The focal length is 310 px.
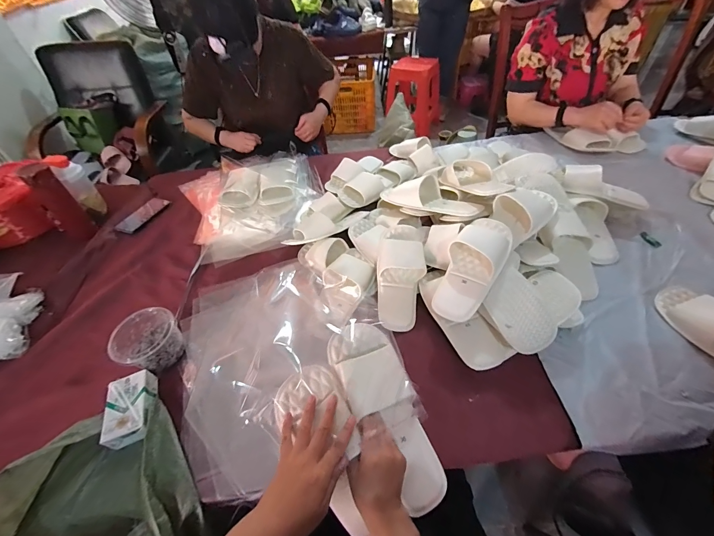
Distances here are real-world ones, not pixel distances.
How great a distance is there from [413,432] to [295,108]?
1.118 metres

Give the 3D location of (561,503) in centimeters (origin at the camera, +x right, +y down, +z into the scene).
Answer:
(60.2, 69.4, 91.5)

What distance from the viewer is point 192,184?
1.016 metres

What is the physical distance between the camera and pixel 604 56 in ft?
3.114

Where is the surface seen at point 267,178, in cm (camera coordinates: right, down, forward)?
(-27.4, -27.4, 95.0)

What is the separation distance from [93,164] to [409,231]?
1664mm

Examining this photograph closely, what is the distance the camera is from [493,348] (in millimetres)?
552

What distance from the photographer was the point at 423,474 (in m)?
0.449

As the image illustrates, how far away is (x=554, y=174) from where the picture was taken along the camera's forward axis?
76.6cm

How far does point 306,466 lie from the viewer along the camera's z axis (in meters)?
0.375

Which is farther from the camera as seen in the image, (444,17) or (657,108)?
(444,17)

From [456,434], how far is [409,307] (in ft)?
0.785

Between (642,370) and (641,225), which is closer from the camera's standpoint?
(642,370)

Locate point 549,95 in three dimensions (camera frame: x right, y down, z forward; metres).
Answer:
(0.624, -0.558, 1.006)

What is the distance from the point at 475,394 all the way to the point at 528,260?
0.973ft

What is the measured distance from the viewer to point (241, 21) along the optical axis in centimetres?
77.0

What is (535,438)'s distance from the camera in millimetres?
490

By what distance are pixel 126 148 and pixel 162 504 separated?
5.435ft

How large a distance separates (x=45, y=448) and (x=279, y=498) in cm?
39.4

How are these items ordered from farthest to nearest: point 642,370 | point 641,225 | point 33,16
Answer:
point 33,16 > point 641,225 > point 642,370

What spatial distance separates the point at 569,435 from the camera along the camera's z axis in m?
0.490

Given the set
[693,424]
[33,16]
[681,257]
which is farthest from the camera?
[33,16]
